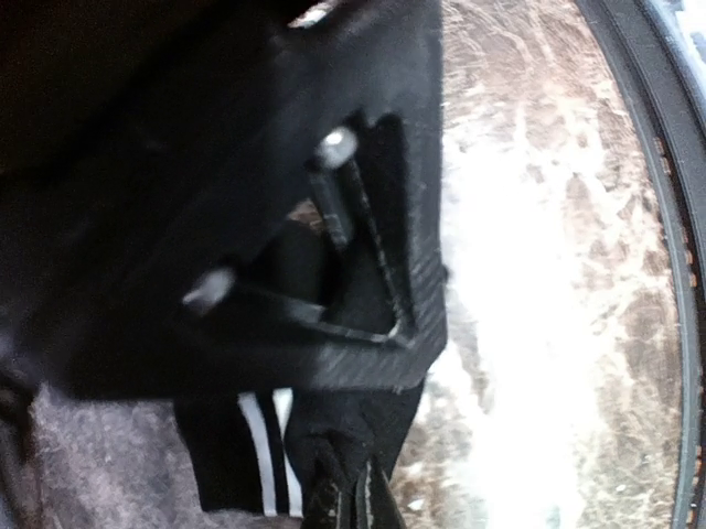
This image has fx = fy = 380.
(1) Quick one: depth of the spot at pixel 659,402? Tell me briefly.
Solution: Its depth is about 9.1cm.
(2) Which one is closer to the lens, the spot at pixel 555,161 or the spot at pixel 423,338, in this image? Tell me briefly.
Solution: The spot at pixel 423,338 is closer to the camera.
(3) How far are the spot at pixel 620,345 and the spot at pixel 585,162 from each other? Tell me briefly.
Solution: roughly 6.1cm
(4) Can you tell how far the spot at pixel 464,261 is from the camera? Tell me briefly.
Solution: That's 10.4cm.
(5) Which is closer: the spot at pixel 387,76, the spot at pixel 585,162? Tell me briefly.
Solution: The closer one is the spot at pixel 387,76.
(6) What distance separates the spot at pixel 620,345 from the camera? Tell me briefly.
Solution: About 9.6cm.
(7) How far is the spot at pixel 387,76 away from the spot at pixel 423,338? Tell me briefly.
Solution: Best guess: 5.8cm.
